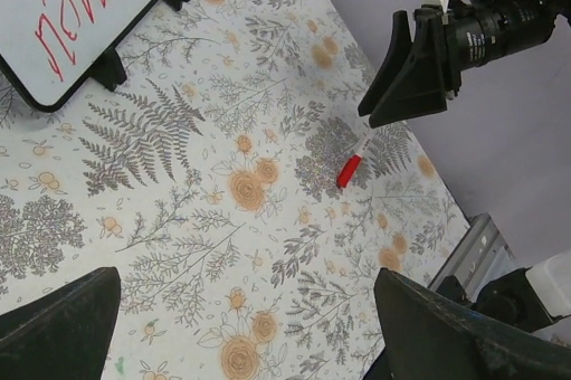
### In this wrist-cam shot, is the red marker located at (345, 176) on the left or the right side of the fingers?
right

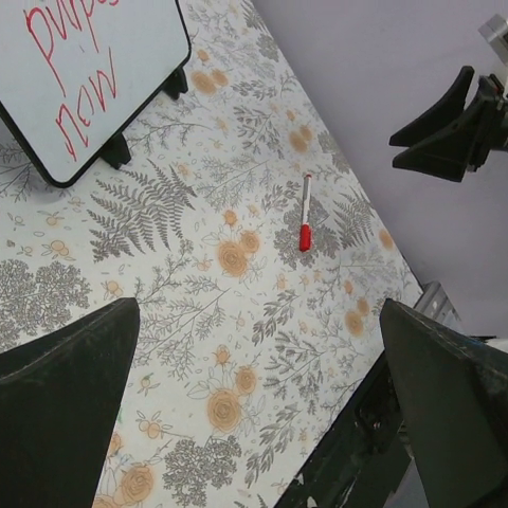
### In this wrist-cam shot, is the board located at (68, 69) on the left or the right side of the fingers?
left

